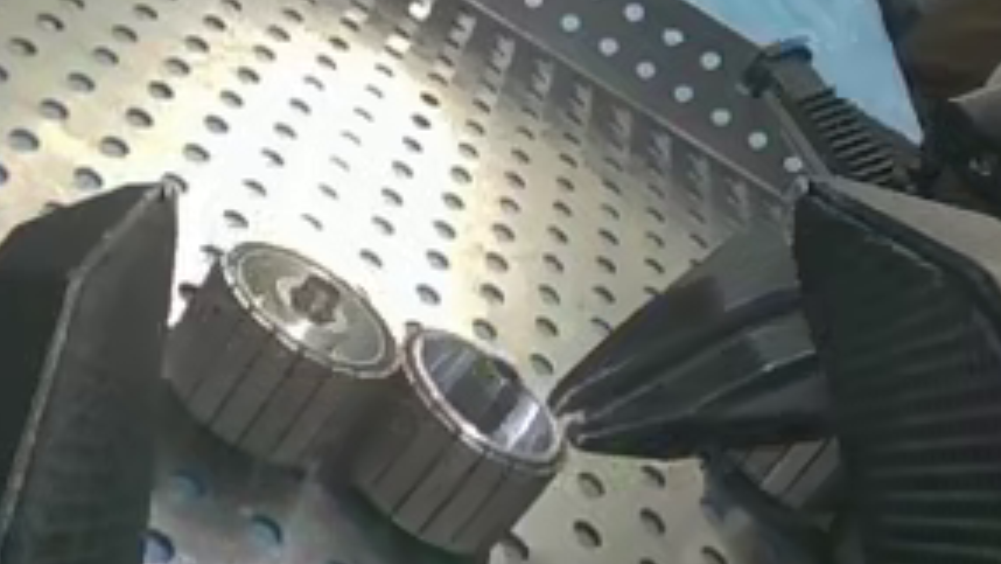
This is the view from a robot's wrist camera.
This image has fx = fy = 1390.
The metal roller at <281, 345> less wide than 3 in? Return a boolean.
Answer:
true
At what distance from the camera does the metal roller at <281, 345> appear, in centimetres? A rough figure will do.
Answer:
22 cm
